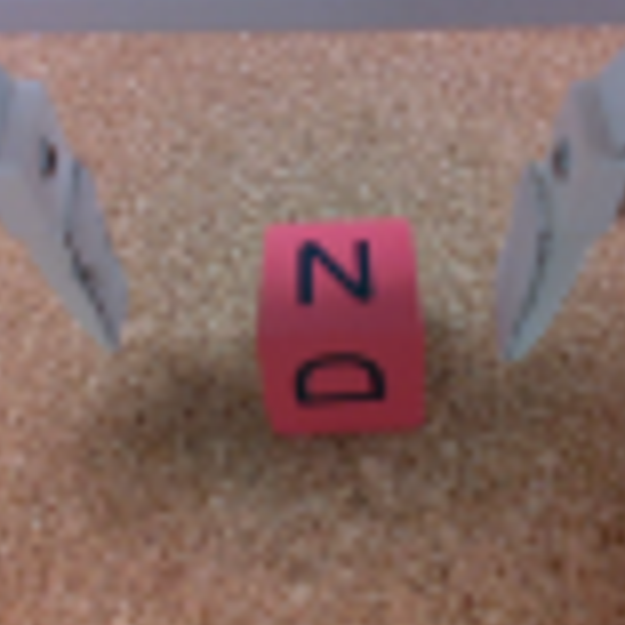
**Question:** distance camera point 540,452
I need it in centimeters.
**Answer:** 18.7cm

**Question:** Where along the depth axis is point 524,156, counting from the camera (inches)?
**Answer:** 10.5in

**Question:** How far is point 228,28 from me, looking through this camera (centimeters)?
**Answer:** 36.0cm

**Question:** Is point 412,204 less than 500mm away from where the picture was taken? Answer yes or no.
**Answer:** yes

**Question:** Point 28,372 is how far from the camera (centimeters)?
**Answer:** 21.8cm

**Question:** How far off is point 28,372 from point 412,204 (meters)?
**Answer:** 0.119m

